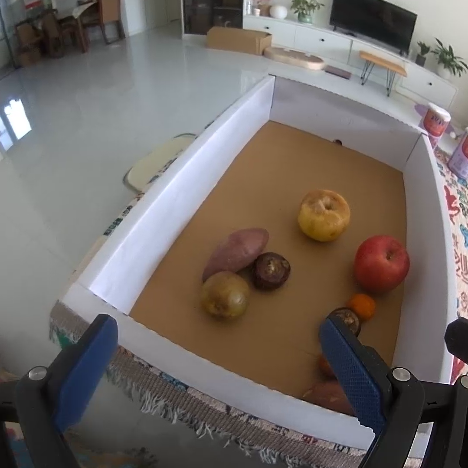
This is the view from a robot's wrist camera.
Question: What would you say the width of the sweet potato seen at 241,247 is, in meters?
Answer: About 0.035 m across.

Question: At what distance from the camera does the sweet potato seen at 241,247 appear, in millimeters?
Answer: About 259 mm from the camera.

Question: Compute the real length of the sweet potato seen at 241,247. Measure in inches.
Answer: I make the sweet potato seen at 241,247 about 2.9 in.

